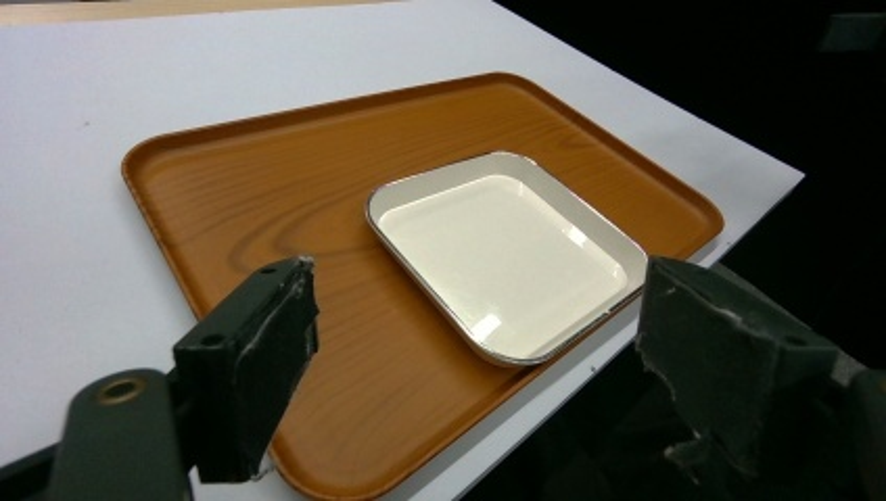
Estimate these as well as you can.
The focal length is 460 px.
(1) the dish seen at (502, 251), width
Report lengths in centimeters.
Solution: Around 15.2 cm, I'd say.
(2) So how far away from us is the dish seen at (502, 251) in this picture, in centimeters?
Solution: Looks like 30.8 cm.
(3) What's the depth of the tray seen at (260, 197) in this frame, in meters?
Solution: Maybe 0.296 m.
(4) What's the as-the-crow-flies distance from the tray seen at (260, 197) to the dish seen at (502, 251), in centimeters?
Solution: Close to 16.4 cm.
